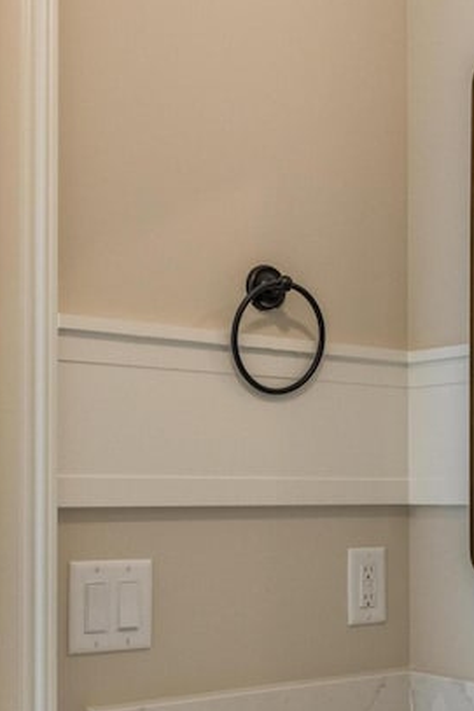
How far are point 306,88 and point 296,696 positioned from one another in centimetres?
90

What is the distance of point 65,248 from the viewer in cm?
147

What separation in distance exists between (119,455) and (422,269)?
23.8 inches

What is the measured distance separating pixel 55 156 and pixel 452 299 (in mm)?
630

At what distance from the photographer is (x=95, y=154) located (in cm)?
152

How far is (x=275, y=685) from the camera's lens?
5.15 ft

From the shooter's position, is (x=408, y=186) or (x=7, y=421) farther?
(x=408, y=186)

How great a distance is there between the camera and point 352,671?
1656 mm

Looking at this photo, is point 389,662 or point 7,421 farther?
point 389,662

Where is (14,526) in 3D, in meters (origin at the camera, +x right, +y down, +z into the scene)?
(-0.27, 0.21, 1.38)

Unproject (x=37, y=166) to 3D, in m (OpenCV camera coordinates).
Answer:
(-0.24, -0.22, 1.44)

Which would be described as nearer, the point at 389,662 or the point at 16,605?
the point at 16,605

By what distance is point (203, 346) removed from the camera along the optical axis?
1.57 m

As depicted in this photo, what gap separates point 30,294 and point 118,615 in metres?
0.42

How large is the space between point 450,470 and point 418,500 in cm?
8

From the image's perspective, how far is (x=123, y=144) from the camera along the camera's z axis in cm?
154

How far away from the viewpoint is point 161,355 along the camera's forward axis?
60.0 inches

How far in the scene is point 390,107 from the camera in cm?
183

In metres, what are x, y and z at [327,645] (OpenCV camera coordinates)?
(0.13, 0.43, 1.64)

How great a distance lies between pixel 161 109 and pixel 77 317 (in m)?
0.32

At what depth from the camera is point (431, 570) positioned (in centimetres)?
170
